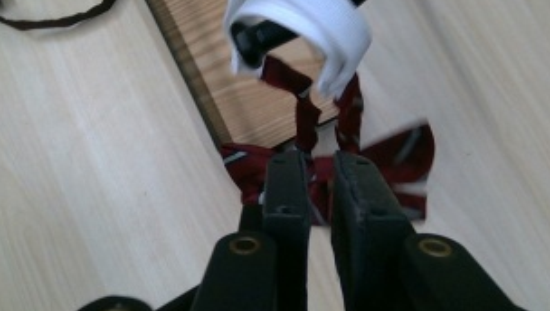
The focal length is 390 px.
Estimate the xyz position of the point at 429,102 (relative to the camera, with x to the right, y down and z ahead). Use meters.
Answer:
(0.113, -0.039, 0.287)

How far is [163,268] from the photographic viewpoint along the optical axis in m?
0.288

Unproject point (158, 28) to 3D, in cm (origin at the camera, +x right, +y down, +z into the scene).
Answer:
(-9.0, -9.9, 30.3)

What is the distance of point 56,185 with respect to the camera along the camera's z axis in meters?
0.296

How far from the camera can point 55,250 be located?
11.52 inches

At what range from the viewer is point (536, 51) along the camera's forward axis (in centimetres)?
28.5

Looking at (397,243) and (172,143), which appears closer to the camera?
(397,243)

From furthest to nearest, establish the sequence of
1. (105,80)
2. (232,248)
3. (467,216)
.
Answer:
(105,80) > (467,216) > (232,248)

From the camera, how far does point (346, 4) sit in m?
0.097

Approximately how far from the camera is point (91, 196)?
0.966ft

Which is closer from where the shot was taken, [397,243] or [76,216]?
[397,243]

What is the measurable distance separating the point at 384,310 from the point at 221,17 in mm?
260

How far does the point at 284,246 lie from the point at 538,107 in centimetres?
28.4

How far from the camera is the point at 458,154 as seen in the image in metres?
0.282

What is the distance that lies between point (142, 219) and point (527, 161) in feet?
0.927

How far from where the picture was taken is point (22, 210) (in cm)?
29.6

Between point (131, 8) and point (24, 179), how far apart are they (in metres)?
0.155

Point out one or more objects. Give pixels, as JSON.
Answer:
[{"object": "red tie", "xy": [402, 158]}]
